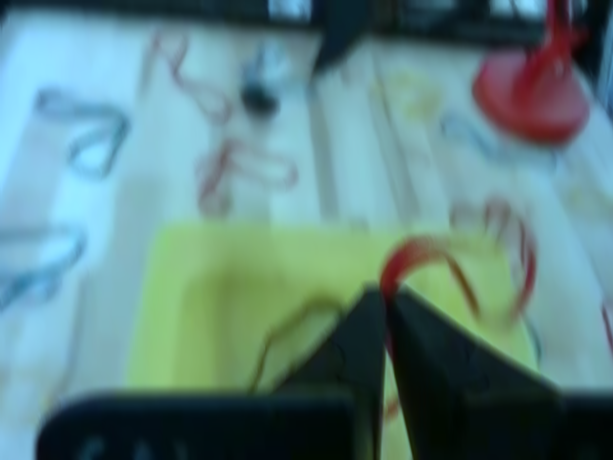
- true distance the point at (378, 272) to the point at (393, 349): 26.7 centimetres
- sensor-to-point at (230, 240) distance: 35.7 centimetres
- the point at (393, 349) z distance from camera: 9.1 centimetres
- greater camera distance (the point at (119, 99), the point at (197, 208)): The point at (119, 99)
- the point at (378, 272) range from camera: 35.4 centimetres
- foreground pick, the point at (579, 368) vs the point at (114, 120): The point at (579, 368)
